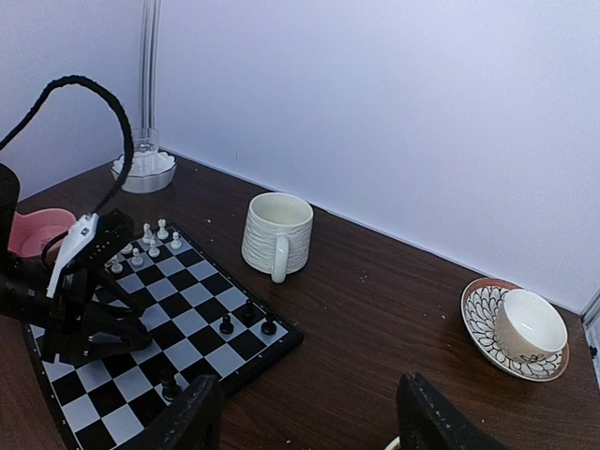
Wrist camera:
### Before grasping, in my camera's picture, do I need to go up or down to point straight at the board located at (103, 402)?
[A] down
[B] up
A

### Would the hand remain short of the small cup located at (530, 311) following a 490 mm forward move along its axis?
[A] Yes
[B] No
B

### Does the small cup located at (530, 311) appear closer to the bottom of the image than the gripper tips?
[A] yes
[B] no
B

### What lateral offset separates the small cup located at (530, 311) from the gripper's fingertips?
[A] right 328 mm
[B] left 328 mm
A

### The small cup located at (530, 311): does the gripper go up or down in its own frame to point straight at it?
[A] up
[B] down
B

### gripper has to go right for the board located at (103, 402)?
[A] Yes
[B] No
B

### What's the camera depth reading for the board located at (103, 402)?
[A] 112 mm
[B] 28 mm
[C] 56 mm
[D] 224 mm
D

